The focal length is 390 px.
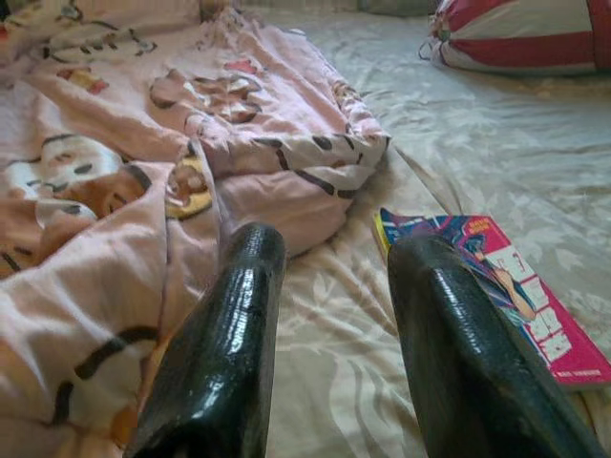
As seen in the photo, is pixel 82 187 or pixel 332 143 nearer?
pixel 82 187

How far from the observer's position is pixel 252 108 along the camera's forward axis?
624 mm

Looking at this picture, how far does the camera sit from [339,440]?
257mm

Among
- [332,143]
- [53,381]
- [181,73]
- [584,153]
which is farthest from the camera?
[181,73]

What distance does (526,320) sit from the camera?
33.3 cm

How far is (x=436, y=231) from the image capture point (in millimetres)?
420

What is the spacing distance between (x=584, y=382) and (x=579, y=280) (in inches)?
5.23

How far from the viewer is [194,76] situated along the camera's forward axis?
0.711 meters

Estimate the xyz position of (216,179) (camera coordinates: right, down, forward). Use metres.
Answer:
(-0.081, -0.044, 0.350)

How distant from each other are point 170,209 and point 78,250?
65 mm

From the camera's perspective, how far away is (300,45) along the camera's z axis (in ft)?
2.815

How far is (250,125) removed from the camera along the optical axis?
577 mm

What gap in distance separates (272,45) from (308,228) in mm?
627

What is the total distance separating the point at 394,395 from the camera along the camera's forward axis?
0.924ft

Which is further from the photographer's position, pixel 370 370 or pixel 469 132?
pixel 469 132

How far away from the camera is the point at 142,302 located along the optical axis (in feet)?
0.787

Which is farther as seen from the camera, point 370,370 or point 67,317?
point 370,370

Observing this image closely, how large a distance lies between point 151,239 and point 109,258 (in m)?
0.029

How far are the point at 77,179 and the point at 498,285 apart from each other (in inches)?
18.06

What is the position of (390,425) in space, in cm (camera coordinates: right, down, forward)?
(6.0, 13.7, 26.7)

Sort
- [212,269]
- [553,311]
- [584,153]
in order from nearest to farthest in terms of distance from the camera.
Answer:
1. [212,269]
2. [553,311]
3. [584,153]

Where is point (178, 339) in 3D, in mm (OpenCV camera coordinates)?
(-22, 19, 66)

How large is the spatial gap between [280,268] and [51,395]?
173 millimetres
